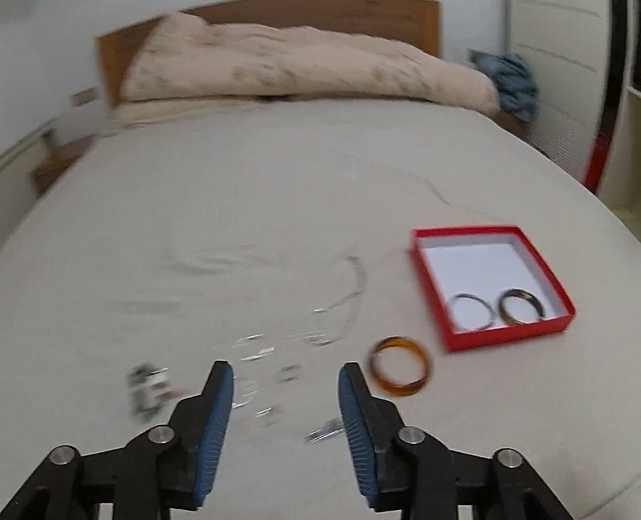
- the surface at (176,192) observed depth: 711 mm
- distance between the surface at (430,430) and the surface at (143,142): 1236 mm
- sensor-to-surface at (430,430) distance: 305 mm
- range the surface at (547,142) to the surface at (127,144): 1991 mm
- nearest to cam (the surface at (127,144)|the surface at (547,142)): the surface at (127,144)
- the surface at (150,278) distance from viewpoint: 490 mm
